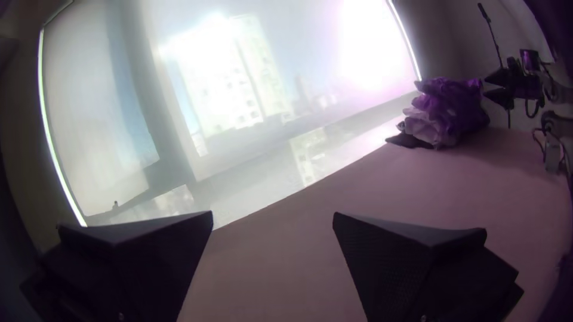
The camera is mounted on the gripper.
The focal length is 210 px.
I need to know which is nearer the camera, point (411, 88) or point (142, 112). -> point (142, 112)
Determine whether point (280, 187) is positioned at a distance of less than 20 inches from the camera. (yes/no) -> no
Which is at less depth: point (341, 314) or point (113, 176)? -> point (341, 314)
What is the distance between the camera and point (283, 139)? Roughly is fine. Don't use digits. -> twenty-nine inches
